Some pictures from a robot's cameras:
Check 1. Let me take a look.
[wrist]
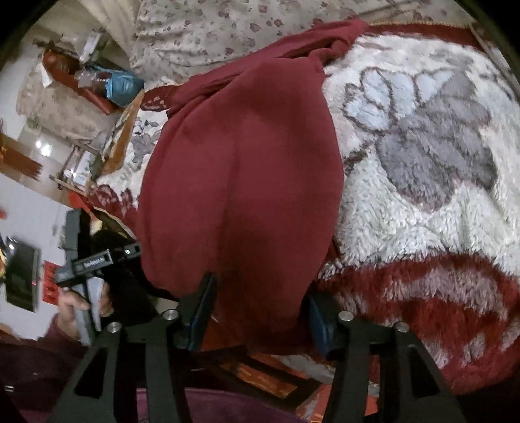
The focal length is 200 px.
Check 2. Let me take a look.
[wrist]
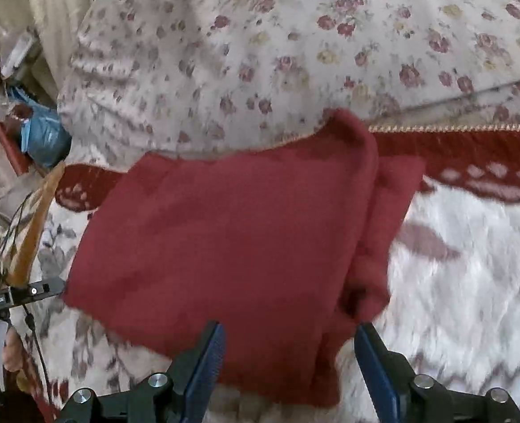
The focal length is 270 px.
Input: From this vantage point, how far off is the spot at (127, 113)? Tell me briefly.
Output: It's about 53.1 centimetres away.
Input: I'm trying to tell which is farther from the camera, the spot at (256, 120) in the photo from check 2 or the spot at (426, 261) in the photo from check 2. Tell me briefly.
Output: The more distant is the spot at (256, 120) in the photo from check 2.
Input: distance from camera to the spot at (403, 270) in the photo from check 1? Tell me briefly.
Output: About 7.8 centimetres.
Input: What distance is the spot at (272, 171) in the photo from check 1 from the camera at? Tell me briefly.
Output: 11.9 centimetres, roughly.
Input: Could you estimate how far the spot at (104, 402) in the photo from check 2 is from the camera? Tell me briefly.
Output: The depth is 6.2 centimetres.
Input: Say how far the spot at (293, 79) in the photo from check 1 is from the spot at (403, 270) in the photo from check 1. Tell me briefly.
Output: 13.4 centimetres or so.
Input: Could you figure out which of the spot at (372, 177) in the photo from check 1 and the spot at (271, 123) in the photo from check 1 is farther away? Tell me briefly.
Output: I think the spot at (271, 123) in the photo from check 1.
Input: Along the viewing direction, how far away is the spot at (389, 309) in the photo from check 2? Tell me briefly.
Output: Around 13.8 centimetres.
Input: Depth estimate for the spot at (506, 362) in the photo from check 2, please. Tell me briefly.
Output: Its depth is about 8.2 centimetres.
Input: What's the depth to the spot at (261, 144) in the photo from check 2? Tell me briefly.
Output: That's 40.6 centimetres.
